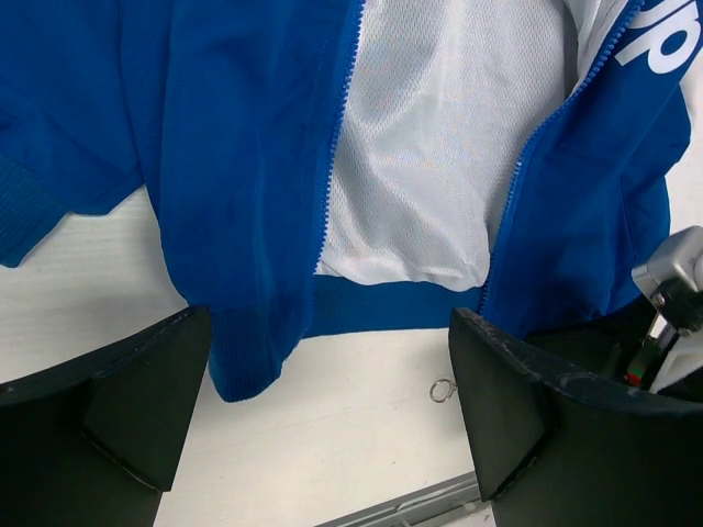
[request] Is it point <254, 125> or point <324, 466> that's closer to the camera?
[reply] Point <254, 125>.
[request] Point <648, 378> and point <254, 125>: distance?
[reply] 24.7 cm.
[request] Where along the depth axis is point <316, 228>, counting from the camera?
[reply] 24.3 cm.
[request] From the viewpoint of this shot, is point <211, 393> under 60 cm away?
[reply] Yep.
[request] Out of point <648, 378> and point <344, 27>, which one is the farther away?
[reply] Point <648, 378>.
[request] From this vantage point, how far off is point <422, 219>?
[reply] 27.5 cm.
